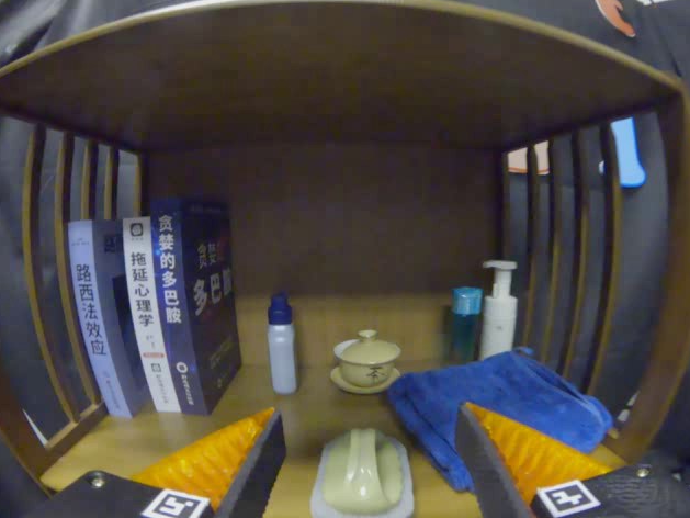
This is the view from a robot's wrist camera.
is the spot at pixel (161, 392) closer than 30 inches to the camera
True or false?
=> true
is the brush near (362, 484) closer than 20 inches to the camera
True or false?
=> true
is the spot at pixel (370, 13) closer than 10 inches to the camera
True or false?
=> true
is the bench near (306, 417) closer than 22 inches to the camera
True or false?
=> true
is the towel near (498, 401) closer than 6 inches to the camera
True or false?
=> false
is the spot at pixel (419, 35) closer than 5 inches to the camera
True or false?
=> false
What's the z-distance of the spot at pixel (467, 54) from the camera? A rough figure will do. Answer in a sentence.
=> The spot at pixel (467, 54) lies at roughly 8 inches from the camera.
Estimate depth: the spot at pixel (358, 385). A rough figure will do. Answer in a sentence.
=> By my estimate, the spot at pixel (358, 385) is 16 inches from the camera.
